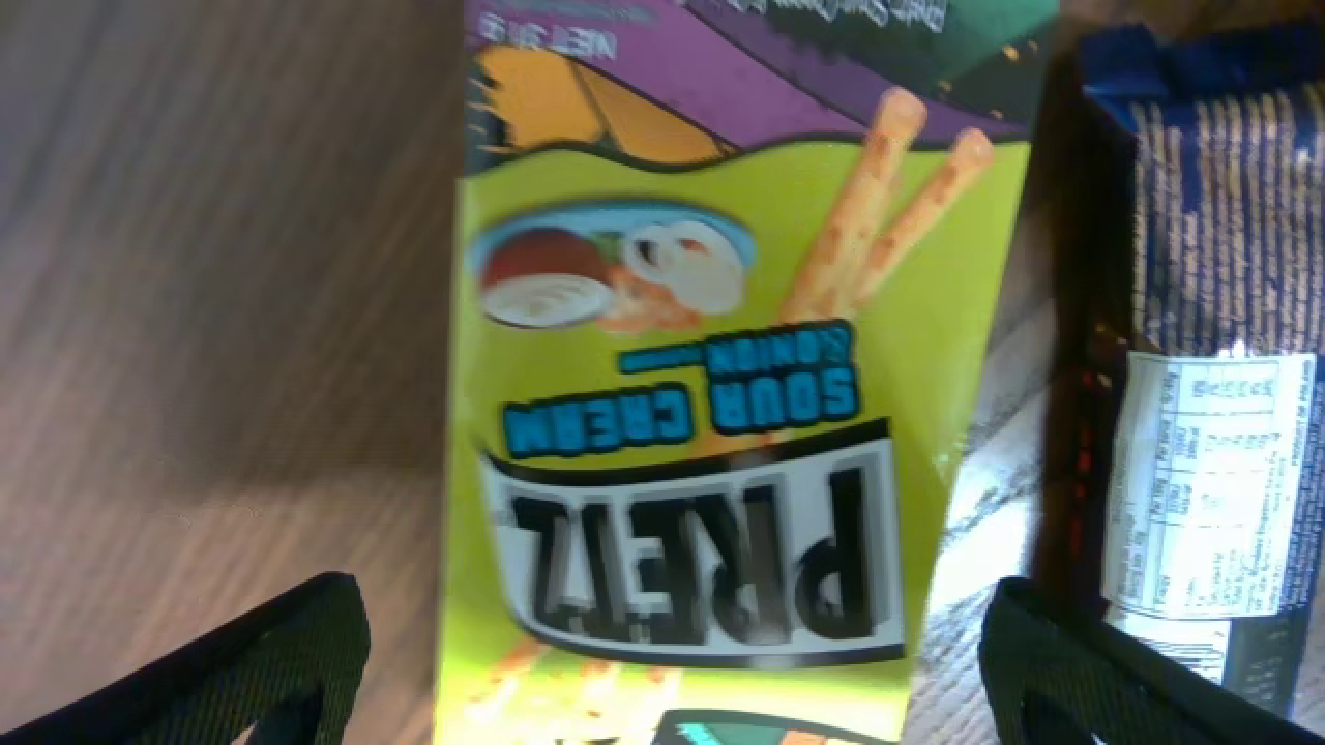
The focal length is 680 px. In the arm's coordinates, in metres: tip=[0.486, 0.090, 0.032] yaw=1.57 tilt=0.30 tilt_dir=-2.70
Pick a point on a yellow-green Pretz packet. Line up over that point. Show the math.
Yellow-green Pretz packet: pixel (748, 158)
Where the gripper would land: (669, 576)
Gap right in the picture ~ 0.011 m
Gap up in the picture ~ 0.062 m
Picture right, in the arm's axes = (cos(yaw), sin(yaw)) = (cos(1.57), sin(1.57)) = (0.001, 1.000)
Picture up, in the arm's axes = (-sin(yaw), cos(yaw)) = (-1.000, 0.001)
Move = gap right * picture right + gap up * picture up = 0.011 * (0.001, 1.000) + 0.062 * (-1.000, 0.001) = (-0.062, 0.011) m
Target = tip + move = (0.486, 0.090) + (-0.062, 0.011) = (0.424, 0.101) m
Distance to move = sqrt((-0.062)**2 + 0.011**2) = 0.063 m
Already lined up (within 0.02 m)? 0.063 >= 0.02, so no
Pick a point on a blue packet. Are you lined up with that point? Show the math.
Blue packet: pixel (1203, 485)
Where the gripper would land: (669, 576)
Gap right in the picture ~ 0.080 m
Gap up in the picture ~ 0.016 m
Picture right, in the arm's axes = (cos(yaw), sin(yaw)) = (cos(1.57), sin(1.57)) = (0.001, 1.000)
Picture up, in the arm's axes = (-sin(yaw), cos(yaw)) = (-1.000, 0.001)
Move = gap right * picture right + gap up * picture up = 0.080 * (0.001, 1.000) + 0.016 * (-1.000, 0.001) = (-0.016, 0.080) m
Target = tip + move = (0.486, 0.090) + (-0.016, 0.080) = (0.470, 0.170) m
Distance to move = sqrt((-0.016)**2 + 0.080**2) = 0.082 m
Lined up (within 0.02 m)? 0.082 >= 0.02, so no
